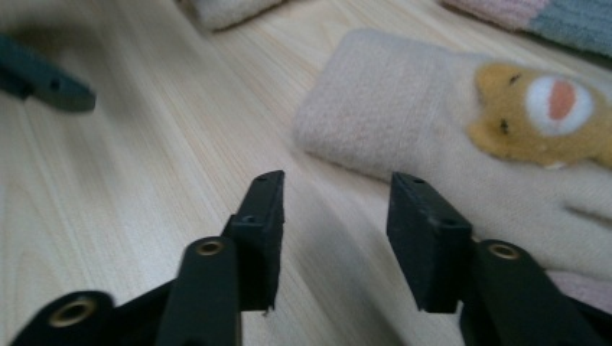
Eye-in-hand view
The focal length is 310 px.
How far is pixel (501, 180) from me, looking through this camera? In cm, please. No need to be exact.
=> 11 centimeters.
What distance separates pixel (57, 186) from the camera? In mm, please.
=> 146 millimeters.
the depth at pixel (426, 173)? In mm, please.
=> 117 millimeters.
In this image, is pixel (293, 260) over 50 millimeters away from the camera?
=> Yep.
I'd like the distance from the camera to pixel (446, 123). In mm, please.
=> 121 millimeters.
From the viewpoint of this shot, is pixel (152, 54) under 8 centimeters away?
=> Nope.
